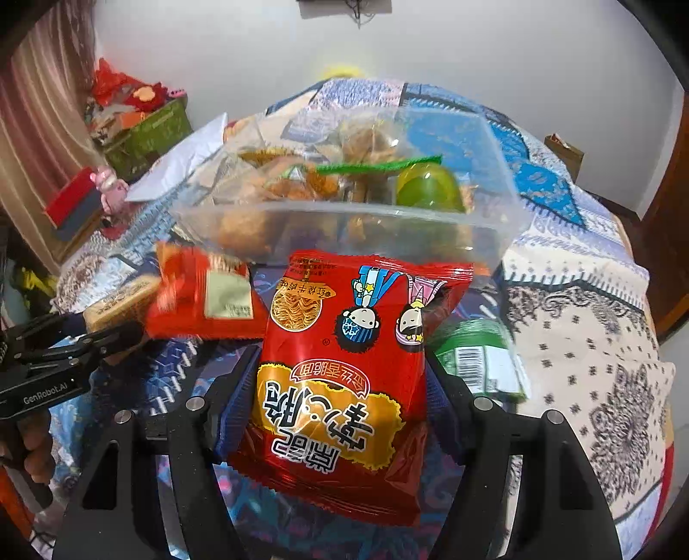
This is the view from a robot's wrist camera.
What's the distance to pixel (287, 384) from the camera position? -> 3.7 in.
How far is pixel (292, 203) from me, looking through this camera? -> 6.1 in.
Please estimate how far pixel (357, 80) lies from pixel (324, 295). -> 20.3 in.
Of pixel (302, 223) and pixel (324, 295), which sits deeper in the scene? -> Pixel (302, 223).
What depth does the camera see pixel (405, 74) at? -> 35.9 in.
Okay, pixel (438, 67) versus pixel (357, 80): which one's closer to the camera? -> Pixel (357, 80).
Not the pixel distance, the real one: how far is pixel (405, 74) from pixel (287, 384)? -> 52.9 in.
